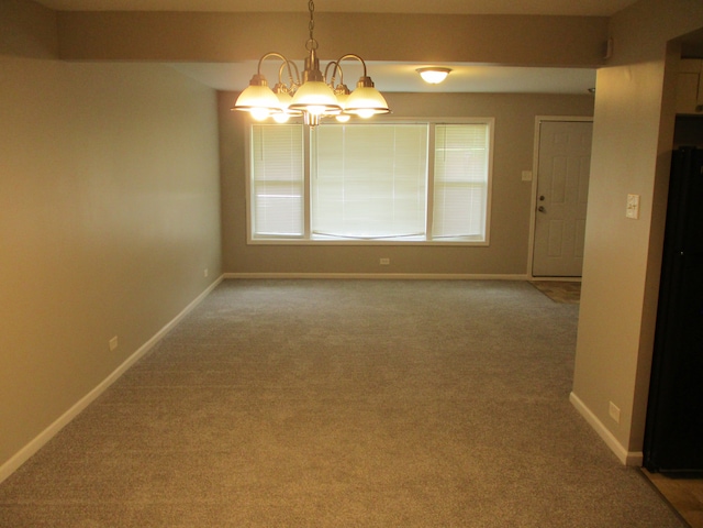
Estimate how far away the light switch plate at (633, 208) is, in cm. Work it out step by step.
Edge pixels: (634, 194), (631, 219)
True size ≈ 12.9 cm
Apparent size = √((634 − 631)² + (219 − 194)²) = 25 px
Focal length ≈ 540 px
Depth = focal length × true size / apparent size = 540 × 12.9 / 25 = 278.6 cm
